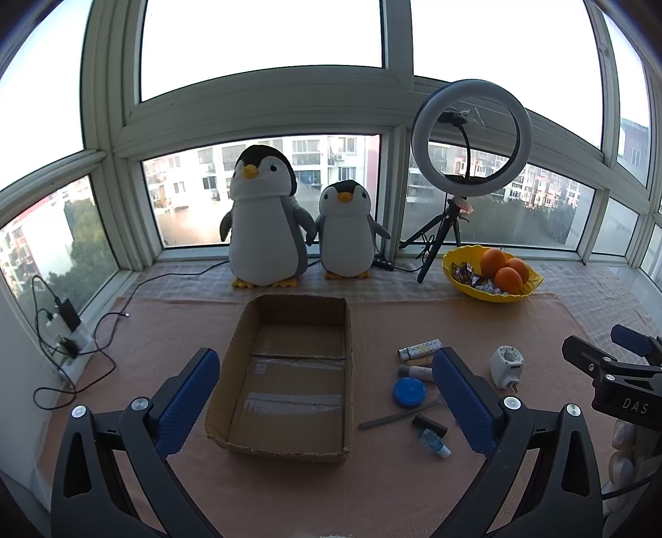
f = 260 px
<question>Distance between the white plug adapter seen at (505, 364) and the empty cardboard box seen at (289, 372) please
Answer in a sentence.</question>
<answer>From the white plug adapter seen at (505, 364) to the empty cardboard box seen at (289, 372) it is 0.334 meters.</answer>
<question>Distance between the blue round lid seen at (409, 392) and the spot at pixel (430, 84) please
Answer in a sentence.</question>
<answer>From the blue round lid seen at (409, 392) to the spot at pixel (430, 84) it is 0.598 meters.</answer>
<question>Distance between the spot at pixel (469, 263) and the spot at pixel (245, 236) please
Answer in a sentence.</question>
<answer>From the spot at pixel (469, 263) to the spot at pixel (245, 236) it is 0.549 meters.</answer>
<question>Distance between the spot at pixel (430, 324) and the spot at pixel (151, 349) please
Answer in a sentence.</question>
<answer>From the spot at pixel (430, 324) to the spot at pixel (151, 349) it is 0.536 meters.</answer>
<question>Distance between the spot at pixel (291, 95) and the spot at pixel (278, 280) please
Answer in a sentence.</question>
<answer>From the spot at pixel (291, 95) to the spot at pixel (278, 280) it is 0.388 meters.</answer>
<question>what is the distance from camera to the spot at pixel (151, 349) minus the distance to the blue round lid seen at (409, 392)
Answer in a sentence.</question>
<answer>The range offset of the spot at pixel (151, 349) beyond the blue round lid seen at (409, 392) is 0.068 meters.</answer>
